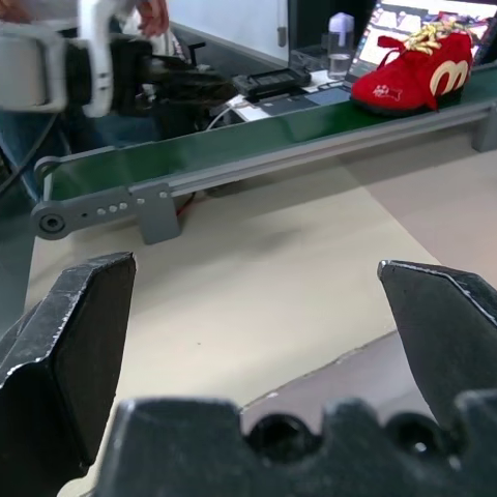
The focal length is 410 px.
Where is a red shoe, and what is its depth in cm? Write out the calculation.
Position in the image: (427, 77)
Opposite edges: (411, 36), (411, 114)
Size in the image = 114 - 36 = 78 px
Actual size ≈ 9.4 cm
Distance = focal length · actual size / size in the image = 410 · 9.4 / 78 = 49.4 cm
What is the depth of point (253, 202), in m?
0.443
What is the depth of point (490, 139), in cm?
49.8
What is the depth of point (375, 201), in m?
0.432
